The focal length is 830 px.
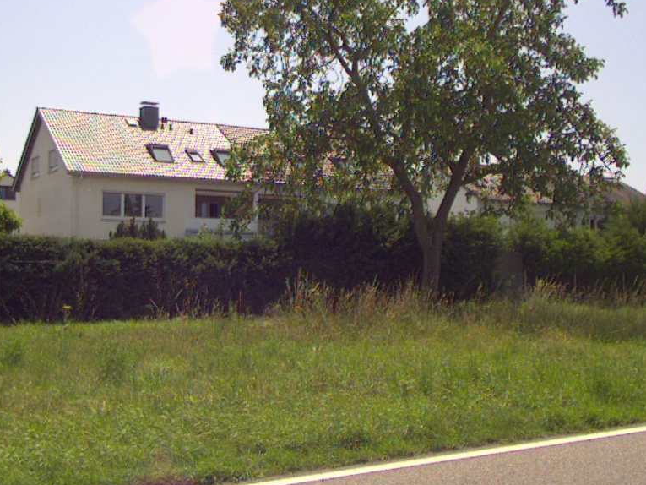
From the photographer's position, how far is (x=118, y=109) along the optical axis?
174ft

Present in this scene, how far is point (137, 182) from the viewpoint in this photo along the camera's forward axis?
47.8 meters

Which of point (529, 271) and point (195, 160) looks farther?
point (195, 160)

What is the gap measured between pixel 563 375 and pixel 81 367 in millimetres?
5277

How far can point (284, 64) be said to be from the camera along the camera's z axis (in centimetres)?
1898

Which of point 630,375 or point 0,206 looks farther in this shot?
point 0,206

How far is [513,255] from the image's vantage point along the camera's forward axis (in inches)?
1014

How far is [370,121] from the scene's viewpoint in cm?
1974

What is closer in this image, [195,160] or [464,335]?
[464,335]

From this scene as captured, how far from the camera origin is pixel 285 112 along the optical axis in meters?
22.2

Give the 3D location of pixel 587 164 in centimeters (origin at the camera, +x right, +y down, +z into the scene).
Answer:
(611, -177, 2071)

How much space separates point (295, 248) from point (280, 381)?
13.0m

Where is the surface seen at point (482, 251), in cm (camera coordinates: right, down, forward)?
(446, 25, 2466)

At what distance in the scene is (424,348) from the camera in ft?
36.3

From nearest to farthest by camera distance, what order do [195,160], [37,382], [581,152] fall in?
1. [37,382]
2. [581,152]
3. [195,160]

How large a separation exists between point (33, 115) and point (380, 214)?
34962mm

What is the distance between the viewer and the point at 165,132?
172 ft

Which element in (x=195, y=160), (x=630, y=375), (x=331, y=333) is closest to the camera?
(x=630, y=375)

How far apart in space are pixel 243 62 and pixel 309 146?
3.94m

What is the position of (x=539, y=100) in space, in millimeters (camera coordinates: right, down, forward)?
(4486, -2875, 18476)

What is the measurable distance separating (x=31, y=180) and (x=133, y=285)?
120ft

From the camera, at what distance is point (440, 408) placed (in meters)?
7.33

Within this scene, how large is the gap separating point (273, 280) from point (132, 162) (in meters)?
29.2
